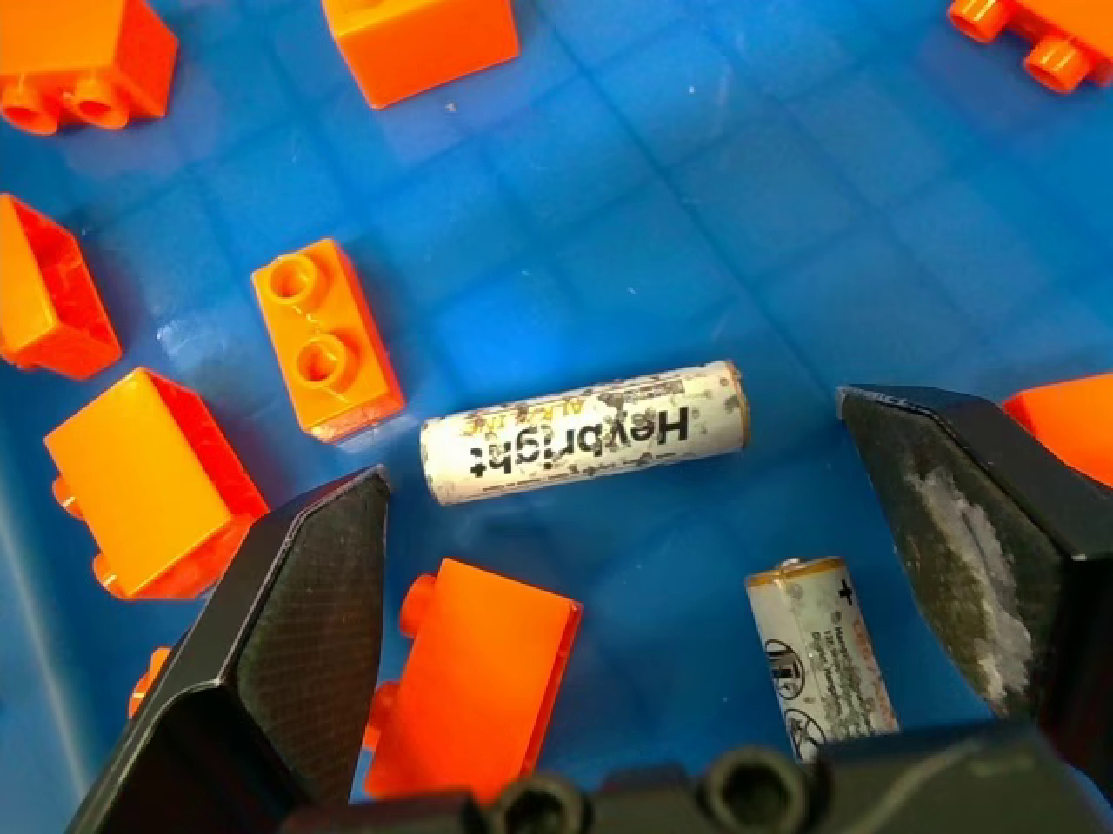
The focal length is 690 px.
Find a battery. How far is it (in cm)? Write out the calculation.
Pixel: (679, 416)
Edges: (422, 465), (747, 402)
Span in the image = sqrt((747 - 422)^2 + (465 - 402)^2) = 331 px
True span ≈ 4.7 cm
Distance from the camera = focal length * true span / span in the image = 690 * 4.7 / 331 = 9.8 cm
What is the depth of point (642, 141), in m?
0.12
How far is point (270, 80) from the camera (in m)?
0.13
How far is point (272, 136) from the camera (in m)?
0.13
